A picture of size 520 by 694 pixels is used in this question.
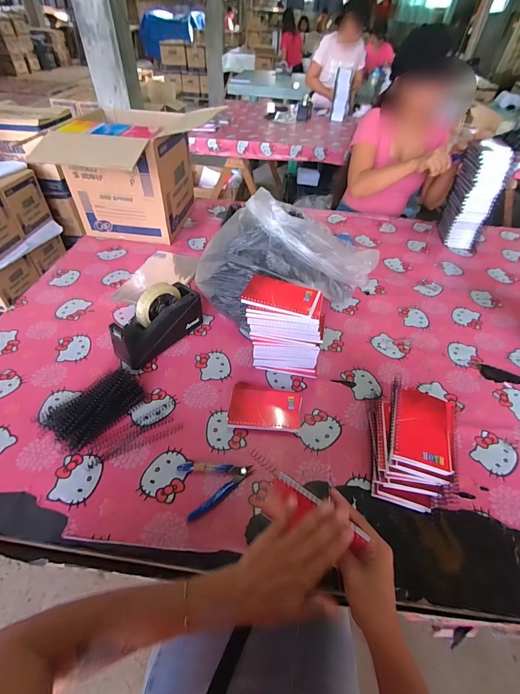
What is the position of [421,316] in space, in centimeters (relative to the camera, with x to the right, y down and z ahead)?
(43.3, -8.0, 85.5)

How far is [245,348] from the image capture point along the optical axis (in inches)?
28.90

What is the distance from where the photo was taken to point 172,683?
1.590 ft

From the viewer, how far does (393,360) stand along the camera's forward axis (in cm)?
74.2

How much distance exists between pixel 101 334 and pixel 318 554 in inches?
25.39

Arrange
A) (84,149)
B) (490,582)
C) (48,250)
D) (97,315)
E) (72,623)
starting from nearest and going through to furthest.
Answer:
(72,623), (490,582), (97,315), (84,149), (48,250)

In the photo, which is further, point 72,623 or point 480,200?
point 480,200

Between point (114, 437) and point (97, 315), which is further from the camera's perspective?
point (97, 315)

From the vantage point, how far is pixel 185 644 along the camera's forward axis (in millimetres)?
516

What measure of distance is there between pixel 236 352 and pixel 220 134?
6.412 feet

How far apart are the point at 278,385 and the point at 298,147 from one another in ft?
6.256

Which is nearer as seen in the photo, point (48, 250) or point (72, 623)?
point (72, 623)

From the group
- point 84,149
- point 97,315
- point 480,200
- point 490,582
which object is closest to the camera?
point 490,582

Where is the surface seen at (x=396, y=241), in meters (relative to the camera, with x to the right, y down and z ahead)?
(0.494, -0.384, 1.160)

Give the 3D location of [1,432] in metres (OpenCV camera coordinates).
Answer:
(-0.477, 0.158, 0.573)

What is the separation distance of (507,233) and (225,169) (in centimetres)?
175.5

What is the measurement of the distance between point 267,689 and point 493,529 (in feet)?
1.402

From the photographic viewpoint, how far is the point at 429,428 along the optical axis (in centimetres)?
51.2

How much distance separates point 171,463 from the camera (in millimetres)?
543

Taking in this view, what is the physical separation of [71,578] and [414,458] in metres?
1.366

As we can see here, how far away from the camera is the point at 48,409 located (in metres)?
0.605

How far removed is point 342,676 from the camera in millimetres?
524

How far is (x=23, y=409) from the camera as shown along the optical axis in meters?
0.608
